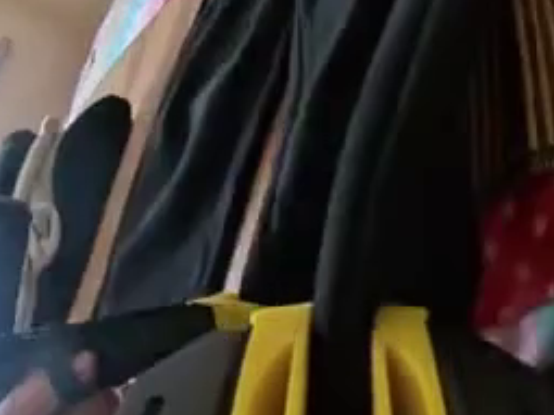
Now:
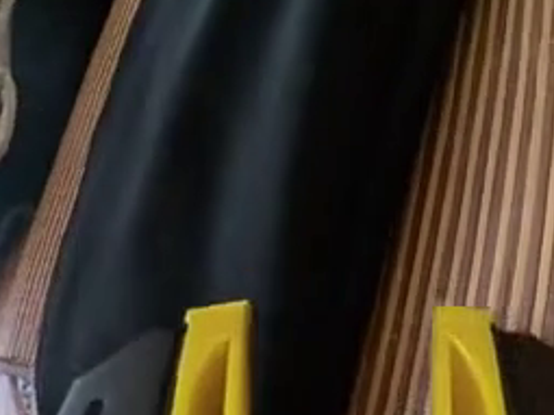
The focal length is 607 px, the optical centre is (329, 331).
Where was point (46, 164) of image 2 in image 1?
[78, 269]
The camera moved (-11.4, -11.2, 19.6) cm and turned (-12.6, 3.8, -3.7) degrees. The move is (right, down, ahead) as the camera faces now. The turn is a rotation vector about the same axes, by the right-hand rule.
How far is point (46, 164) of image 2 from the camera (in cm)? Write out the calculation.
Match in image 1: (78, 269)
Lens distortion: too large to triangulate
Estimated depth ~ 47.3 cm
